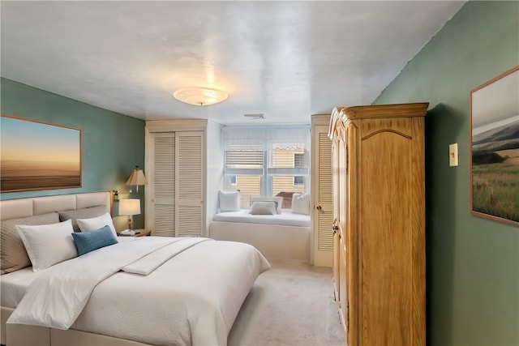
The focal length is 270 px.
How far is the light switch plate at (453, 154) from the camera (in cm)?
147.2
